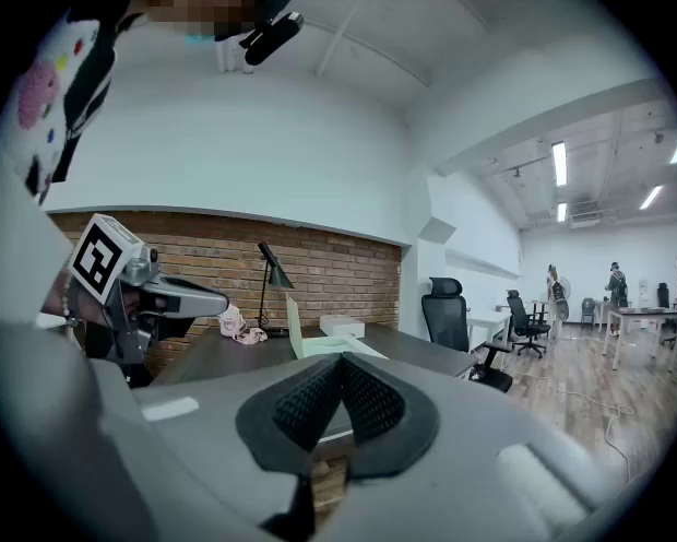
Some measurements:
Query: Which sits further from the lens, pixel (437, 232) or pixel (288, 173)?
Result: pixel (437, 232)
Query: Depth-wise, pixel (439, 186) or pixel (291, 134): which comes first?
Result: pixel (291, 134)
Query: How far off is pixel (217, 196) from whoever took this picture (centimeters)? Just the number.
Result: 77.1
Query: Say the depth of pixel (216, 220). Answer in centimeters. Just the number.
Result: 88.0
